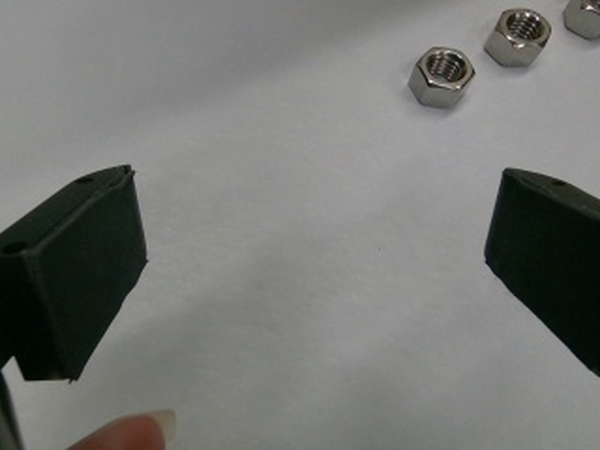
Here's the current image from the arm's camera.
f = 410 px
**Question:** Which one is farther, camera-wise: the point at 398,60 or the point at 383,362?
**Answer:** The point at 398,60.

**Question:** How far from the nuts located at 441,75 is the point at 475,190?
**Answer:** About 0.05 m.

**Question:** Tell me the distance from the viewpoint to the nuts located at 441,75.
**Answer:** About 0.17 m.

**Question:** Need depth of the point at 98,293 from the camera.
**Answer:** About 0.08 m.

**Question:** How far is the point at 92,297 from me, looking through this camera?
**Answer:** About 0.08 m.

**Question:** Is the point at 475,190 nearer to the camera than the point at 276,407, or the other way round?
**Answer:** The point at 276,407.

